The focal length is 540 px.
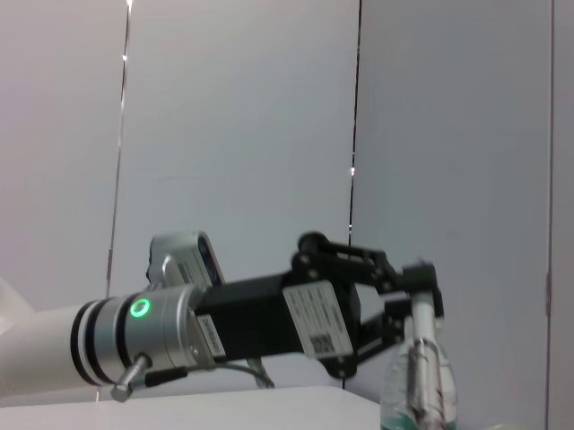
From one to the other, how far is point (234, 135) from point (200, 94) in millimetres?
80

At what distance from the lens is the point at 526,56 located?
0.642m

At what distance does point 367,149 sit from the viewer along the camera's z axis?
915 millimetres

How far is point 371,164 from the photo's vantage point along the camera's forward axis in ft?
2.948

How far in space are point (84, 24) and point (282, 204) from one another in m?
0.388

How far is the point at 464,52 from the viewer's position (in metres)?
0.732

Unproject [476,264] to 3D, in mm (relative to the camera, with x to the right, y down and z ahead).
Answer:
(231, 61, 686)

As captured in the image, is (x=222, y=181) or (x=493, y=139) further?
(x=222, y=181)

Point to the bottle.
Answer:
(399, 404)

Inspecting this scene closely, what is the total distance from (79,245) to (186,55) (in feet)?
1.050

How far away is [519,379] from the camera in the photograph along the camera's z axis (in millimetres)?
620

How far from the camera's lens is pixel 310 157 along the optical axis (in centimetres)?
91.0

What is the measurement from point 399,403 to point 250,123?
557mm

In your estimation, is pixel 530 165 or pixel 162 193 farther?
pixel 162 193

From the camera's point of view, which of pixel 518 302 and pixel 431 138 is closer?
pixel 518 302

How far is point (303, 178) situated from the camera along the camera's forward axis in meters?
0.903

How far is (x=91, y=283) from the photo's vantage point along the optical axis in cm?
75.6

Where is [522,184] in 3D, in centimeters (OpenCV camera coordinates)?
(26.6, -3.6, 63.5)

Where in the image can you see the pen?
(421, 359)
